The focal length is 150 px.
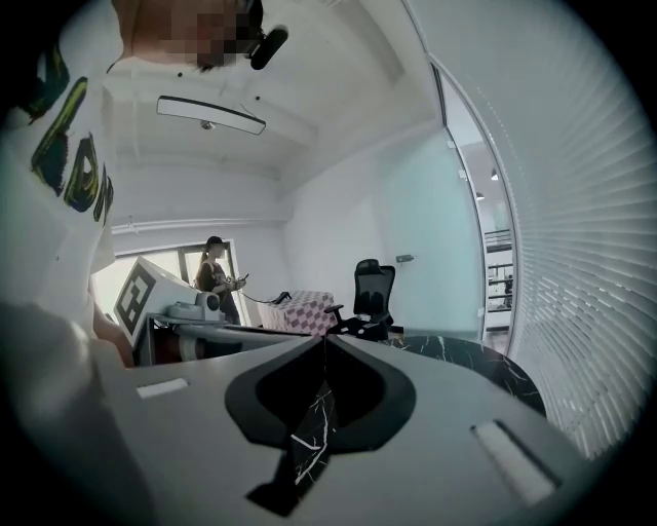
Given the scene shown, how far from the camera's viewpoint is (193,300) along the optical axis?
0.458ft

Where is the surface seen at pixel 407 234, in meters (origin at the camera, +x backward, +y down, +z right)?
(-1.702, -0.296, 0.928)

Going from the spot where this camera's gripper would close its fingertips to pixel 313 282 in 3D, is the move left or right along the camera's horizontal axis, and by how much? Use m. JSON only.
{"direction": "left", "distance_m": 0.257}

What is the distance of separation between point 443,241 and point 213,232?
363.5 cm

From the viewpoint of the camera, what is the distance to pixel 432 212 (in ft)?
4.879

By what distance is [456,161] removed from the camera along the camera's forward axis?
122.6 centimetres

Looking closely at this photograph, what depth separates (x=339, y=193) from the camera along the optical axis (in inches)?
90.09

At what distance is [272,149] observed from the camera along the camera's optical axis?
2.713 metres

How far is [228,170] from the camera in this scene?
8.568 feet

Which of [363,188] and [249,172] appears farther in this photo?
[249,172]

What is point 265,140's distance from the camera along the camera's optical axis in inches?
95.05

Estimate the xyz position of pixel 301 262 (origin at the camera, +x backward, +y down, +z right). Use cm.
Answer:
(-301.3, 5.1, -52.3)

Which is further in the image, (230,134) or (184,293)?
(230,134)

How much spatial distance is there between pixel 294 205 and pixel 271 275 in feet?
5.073

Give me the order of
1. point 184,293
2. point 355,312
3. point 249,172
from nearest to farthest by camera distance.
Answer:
point 184,293
point 355,312
point 249,172

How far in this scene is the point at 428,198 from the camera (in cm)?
149.0

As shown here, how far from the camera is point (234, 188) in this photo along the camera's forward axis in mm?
2701

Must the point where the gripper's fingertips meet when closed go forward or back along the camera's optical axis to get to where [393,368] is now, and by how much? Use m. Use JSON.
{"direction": "back", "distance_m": 0.045}

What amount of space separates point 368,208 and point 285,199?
1986 millimetres

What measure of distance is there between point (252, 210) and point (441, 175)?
3224mm

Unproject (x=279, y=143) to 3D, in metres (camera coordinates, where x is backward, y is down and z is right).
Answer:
(-2.594, -2.312, -0.956)

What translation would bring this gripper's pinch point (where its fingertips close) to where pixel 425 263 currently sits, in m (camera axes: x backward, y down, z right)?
(-1.493, -0.012, 1.114)

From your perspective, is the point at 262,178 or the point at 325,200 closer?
the point at 325,200

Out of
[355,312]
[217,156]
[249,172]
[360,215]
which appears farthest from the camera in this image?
[249,172]

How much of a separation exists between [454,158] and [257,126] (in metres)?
2.313

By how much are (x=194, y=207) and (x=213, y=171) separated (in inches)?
33.83

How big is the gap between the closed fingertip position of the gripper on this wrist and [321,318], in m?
1.713
